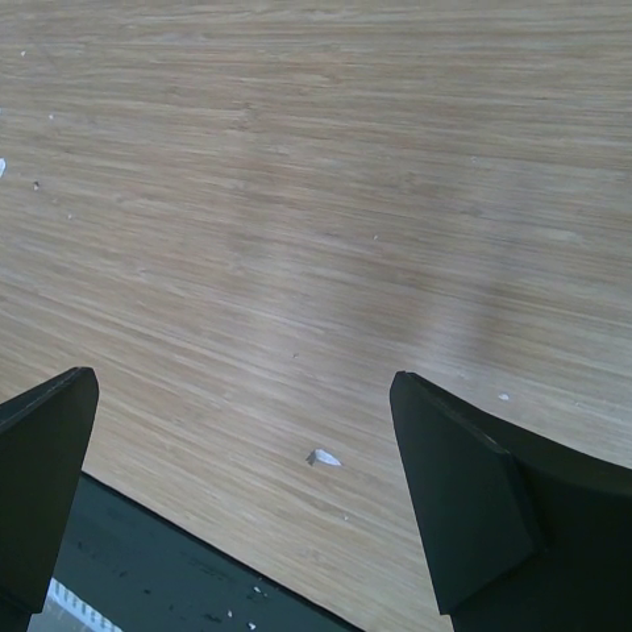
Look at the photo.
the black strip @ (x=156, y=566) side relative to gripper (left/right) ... left
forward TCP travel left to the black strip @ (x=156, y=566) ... 1.8 cm
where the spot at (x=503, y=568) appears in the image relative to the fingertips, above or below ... below
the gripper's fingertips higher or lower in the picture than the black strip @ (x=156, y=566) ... higher
